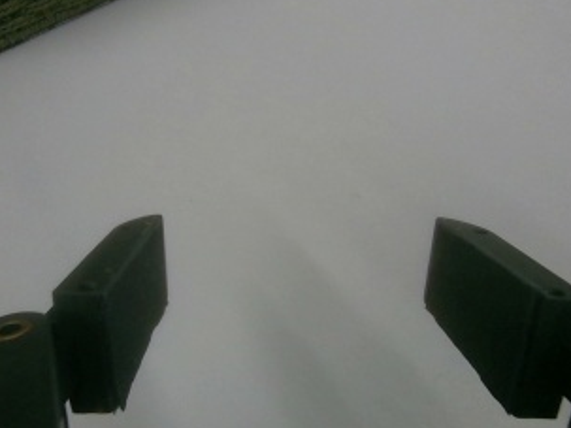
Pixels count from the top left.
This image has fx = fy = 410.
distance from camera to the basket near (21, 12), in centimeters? 28.7 centimeters.
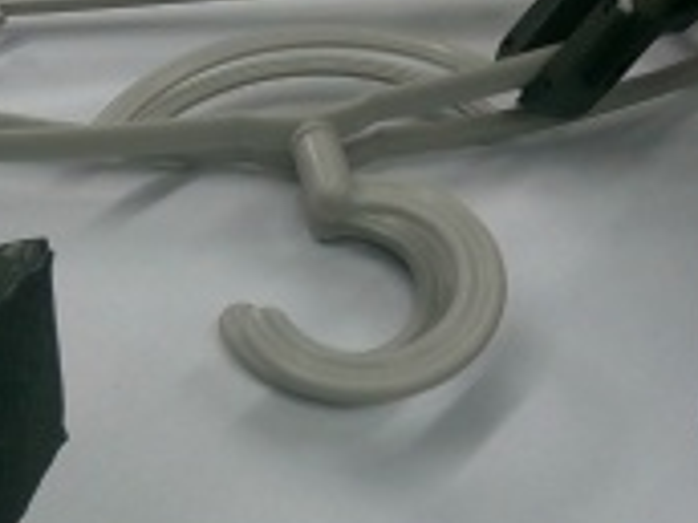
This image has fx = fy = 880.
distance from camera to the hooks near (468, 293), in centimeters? 23.4 centimeters.
